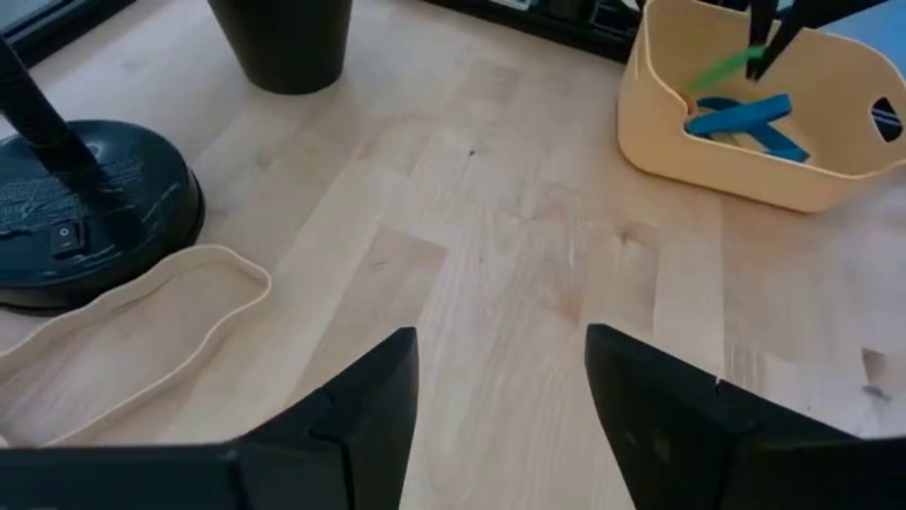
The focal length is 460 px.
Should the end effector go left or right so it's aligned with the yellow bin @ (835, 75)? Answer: right
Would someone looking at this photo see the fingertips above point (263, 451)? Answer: yes
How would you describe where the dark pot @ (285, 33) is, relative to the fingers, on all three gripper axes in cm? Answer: left by 12.9 cm; up by 9.5 cm; forward by 25.1 cm
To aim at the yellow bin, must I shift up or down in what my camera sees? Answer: up
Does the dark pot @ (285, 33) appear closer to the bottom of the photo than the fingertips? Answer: no
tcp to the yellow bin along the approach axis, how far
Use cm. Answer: 31.8 cm
